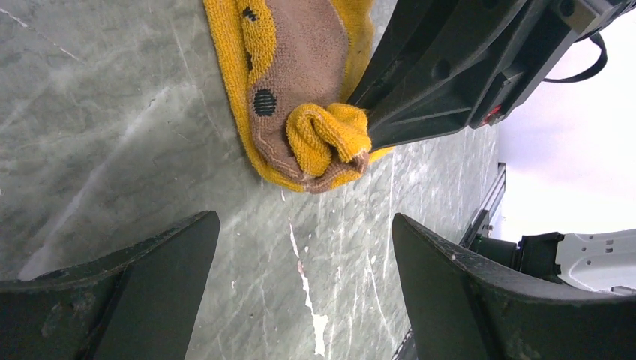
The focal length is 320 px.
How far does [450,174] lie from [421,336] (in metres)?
0.363

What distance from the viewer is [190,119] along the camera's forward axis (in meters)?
0.144

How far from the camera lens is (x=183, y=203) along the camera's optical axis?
145mm

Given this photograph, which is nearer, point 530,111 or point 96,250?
point 96,250

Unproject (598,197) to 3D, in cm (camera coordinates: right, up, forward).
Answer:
(56.6, -3.1, 64.3)

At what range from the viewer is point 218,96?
0.505 feet

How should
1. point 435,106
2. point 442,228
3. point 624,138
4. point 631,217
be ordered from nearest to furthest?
point 435,106
point 442,228
point 624,138
point 631,217

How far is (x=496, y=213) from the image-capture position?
0.693 m

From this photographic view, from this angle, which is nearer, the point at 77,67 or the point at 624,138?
the point at 77,67

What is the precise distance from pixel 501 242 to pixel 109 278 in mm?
558

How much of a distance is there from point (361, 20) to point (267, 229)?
0.143 m

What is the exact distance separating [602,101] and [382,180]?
21.98 inches

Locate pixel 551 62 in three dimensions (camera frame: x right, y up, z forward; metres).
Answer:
(0.103, 0.052, 0.140)

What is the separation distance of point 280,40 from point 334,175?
0.066 metres

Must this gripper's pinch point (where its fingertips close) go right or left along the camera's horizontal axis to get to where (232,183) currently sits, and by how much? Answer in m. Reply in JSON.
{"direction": "left", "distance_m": 0.037}

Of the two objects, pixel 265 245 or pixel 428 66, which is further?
pixel 265 245

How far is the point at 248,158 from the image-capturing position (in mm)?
171

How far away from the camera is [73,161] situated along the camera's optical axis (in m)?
0.112

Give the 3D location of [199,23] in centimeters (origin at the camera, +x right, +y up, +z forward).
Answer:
(-5.2, 7.0, 14.3)

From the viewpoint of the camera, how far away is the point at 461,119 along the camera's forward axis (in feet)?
0.605

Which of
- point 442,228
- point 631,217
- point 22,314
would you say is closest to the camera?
point 22,314

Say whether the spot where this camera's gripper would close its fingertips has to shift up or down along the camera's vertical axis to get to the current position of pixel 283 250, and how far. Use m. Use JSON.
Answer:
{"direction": "down", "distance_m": 0.024}

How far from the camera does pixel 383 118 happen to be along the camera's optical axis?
165 millimetres

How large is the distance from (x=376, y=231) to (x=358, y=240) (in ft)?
0.100

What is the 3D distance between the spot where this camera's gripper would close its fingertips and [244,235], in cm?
4.3

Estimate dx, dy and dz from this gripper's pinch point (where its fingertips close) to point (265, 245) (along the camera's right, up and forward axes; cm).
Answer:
(-2.4, -1.9, 3.7)

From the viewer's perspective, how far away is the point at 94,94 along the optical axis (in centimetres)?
11.5
